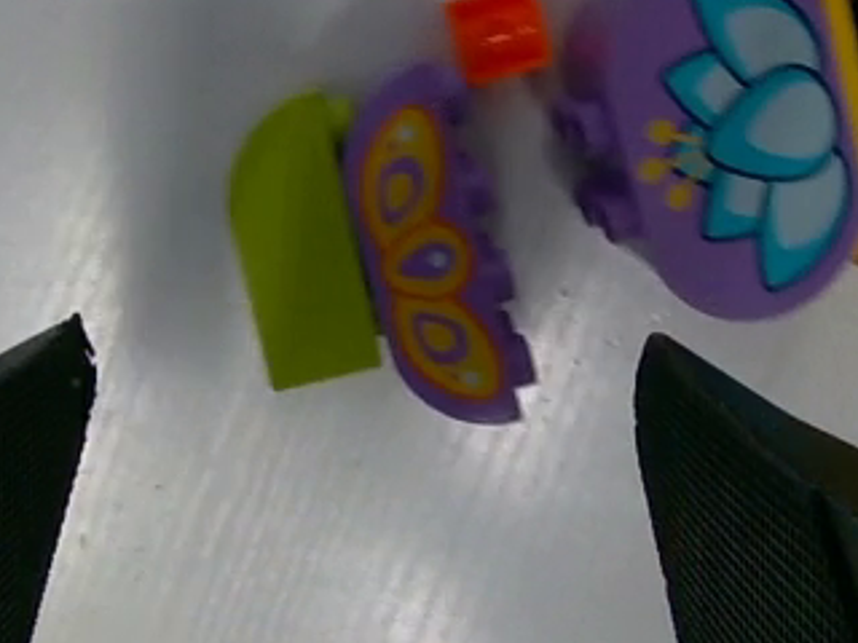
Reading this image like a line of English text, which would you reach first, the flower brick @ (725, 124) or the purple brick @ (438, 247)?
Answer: The purple brick
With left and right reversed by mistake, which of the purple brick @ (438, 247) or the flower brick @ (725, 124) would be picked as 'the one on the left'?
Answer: The flower brick
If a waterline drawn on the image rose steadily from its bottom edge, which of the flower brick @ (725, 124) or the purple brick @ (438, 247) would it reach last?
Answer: The flower brick
